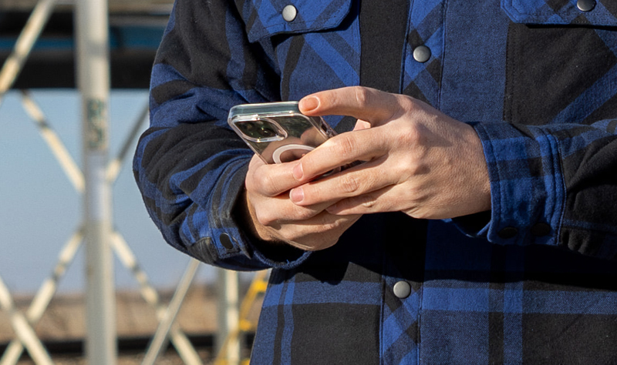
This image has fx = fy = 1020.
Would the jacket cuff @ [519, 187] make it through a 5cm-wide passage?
nope
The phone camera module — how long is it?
4.3cm
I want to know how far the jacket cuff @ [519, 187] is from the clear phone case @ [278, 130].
20.7cm
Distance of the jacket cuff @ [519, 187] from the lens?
85.2cm
